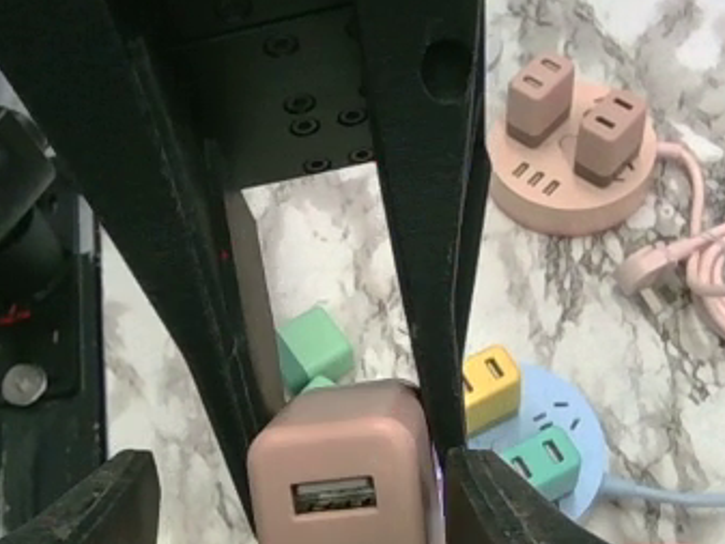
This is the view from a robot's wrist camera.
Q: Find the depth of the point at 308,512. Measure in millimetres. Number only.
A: 136
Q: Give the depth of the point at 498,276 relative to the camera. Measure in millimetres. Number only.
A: 602
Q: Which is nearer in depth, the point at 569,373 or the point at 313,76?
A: point at 313,76
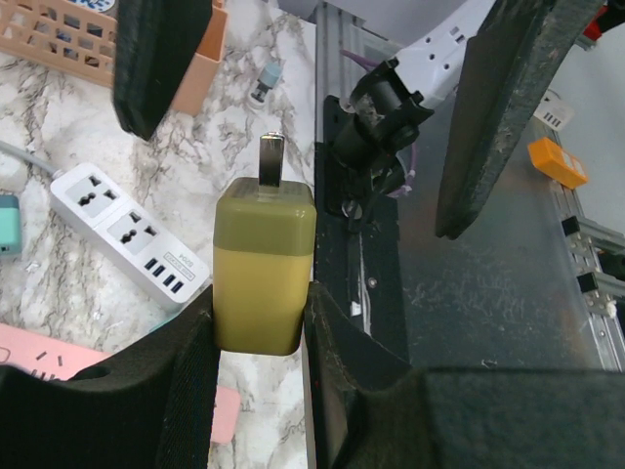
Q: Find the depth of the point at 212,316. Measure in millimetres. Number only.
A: 119
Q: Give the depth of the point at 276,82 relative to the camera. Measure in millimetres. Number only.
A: 544
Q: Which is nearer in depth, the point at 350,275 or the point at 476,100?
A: point at 476,100
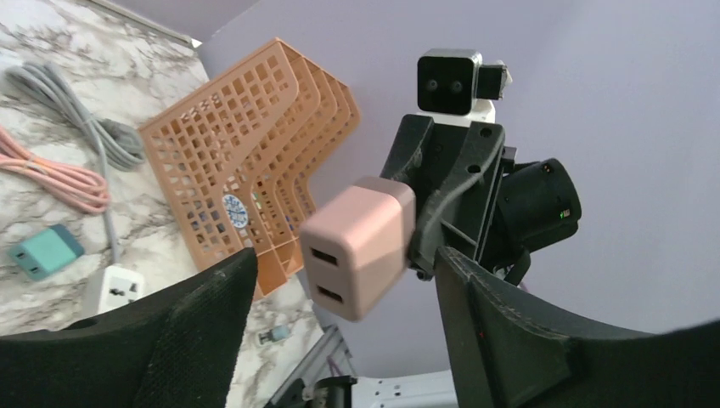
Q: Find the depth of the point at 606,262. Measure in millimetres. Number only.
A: 717
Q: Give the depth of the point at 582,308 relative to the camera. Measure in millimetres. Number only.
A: 738
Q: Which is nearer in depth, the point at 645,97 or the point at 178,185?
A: point at 178,185
